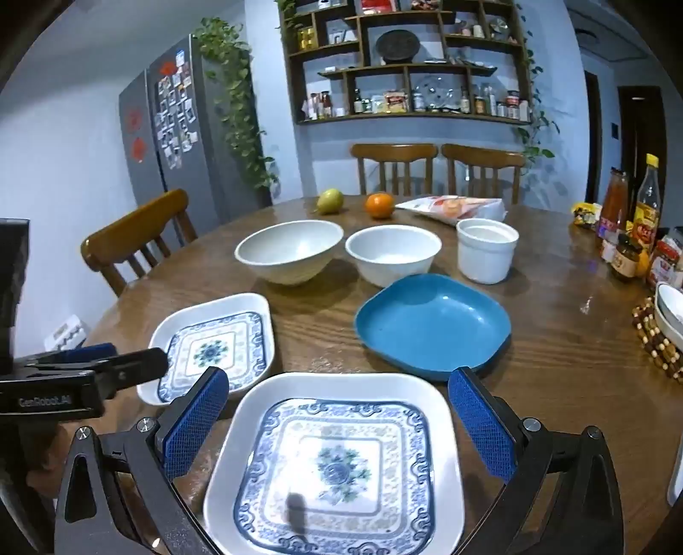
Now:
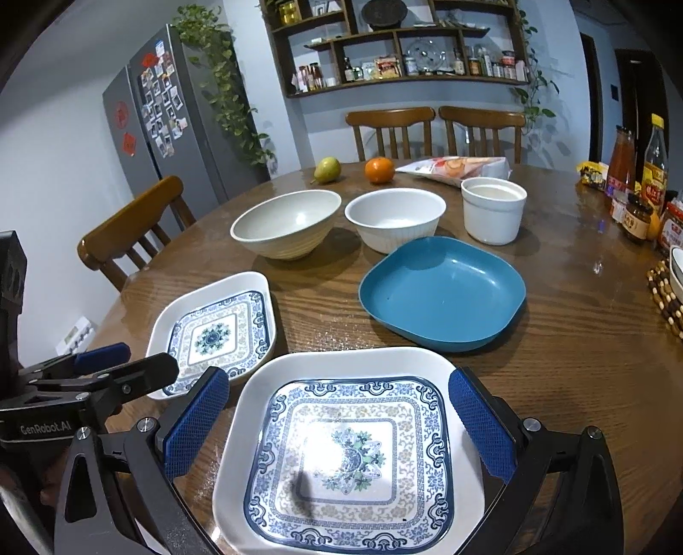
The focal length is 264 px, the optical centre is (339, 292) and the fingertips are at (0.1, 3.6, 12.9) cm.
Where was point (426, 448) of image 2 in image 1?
[410, 466]
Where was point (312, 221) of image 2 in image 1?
[313, 251]
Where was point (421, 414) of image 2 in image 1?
[407, 436]
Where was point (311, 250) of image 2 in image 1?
[310, 278]
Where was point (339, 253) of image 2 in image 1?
[337, 283]
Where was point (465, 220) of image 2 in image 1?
[459, 260]
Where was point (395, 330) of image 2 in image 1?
[385, 358]
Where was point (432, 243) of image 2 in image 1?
[425, 280]
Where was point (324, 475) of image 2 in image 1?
[313, 486]
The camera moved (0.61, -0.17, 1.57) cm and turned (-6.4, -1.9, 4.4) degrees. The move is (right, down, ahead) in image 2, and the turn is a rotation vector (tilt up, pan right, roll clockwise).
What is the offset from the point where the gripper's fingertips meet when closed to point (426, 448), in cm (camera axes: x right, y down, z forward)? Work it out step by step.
Match in image 1: (410, 466)
Lens distortion: too large to triangulate
Depth by eye: about 13.1 cm
Right of the camera: about 5.2 cm
Down from the camera: about 9.3 cm
From the fingertips = (right, down, depth) - fingertips = (5.2, 9.3, 13.1) - (0.1, 3.6, 12.9) = (5.1, 5.7, 0.2) cm
Between the fingers? no
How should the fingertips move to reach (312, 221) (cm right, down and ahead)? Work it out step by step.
Match in image 1: (313, 251)
Lens distortion: small
With the camera's turn undone = (313, 251) rotated by (6.4, 1.9, -4.4) degrees = (317, 222)
Parallax in x = 317 - 312 = 5 px, too small to triangulate
Depth by eye: about 35.9 cm
Right of the camera: about -3.8 cm
Down from the camera: about -9.8 cm
From the fingertips = (right, down, depth) - fingertips = (-3.8, -9.8, 35.9) - (0.1, 3.6, 12.9) = (-3.9, -13.4, 23.0) cm
Between the fingers? no
